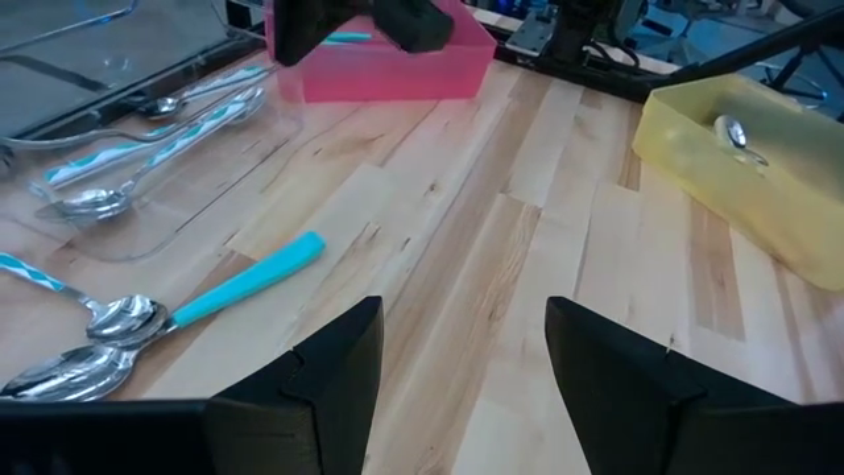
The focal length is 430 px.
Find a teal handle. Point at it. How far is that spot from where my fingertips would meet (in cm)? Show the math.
Where the fingertips would meet: pixel (466, 316), depth ≈ 11.0 cm
Teal handle: pixel (300, 252), depth ≈ 31.1 cm
Forward = object depth - fingertip depth = 31.1 - 11.0 = 20.1 cm
Right of the fingertips ≈ -10.2 cm
Down from the fingertips ≈ -1.1 cm
Straight-line distance = √(forward² + right² + down²) = √(20.1² + (-10.2)² + (-1.1)²) = 22.6 cm
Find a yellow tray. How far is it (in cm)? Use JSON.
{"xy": [778, 199], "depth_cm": 37.8}
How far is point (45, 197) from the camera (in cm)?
32.8
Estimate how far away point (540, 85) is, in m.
0.581
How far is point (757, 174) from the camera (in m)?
0.385
